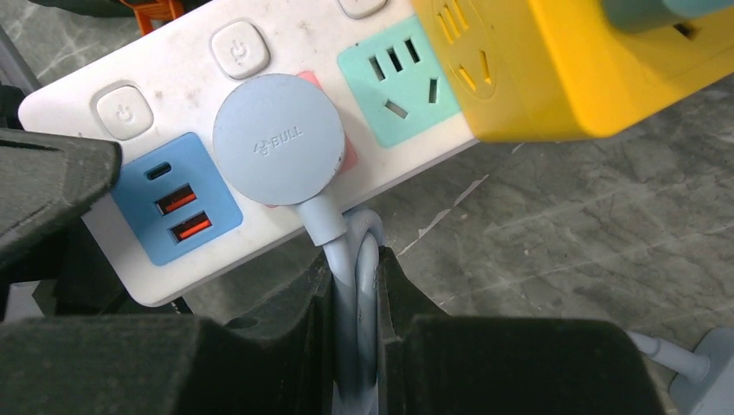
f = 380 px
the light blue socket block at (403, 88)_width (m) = 0.03
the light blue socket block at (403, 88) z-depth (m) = 0.12
